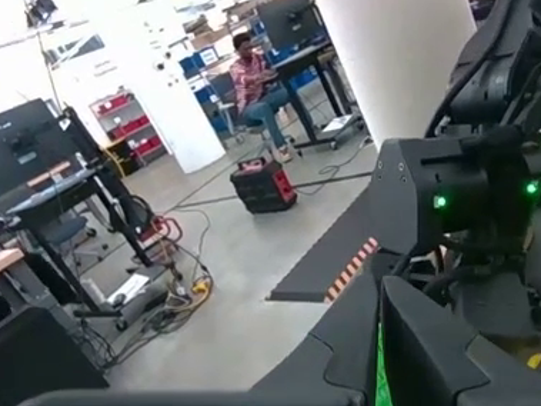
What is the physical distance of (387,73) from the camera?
0.481 m

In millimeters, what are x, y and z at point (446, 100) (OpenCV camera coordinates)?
(136, -79, 345)

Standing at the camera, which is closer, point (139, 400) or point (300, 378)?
point (139, 400)

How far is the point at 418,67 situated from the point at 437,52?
0.024 m

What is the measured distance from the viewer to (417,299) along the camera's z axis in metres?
0.086

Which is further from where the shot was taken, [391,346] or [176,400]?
[391,346]

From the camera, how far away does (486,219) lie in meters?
0.309

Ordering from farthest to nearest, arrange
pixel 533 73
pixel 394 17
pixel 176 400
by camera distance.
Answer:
pixel 394 17 → pixel 533 73 → pixel 176 400

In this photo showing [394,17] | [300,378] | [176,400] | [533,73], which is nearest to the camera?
[176,400]

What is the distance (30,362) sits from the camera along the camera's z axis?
8.378ft

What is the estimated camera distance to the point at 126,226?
3590 millimetres

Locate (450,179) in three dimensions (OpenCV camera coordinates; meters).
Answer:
(0.119, -0.016, 0.293)

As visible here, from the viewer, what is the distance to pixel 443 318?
0.250 ft

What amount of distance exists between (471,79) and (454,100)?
0.020 m

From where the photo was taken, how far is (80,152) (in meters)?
3.284

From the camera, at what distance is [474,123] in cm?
32.5

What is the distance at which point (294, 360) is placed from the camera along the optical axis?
2.54 inches

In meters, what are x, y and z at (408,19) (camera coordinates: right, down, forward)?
(0.138, -0.183, 0.450)

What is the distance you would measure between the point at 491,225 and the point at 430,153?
7.3cm

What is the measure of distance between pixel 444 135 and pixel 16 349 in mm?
2712

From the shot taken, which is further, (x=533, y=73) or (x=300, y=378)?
(x=533, y=73)

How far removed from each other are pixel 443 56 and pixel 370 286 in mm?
435

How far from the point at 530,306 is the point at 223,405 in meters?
0.348
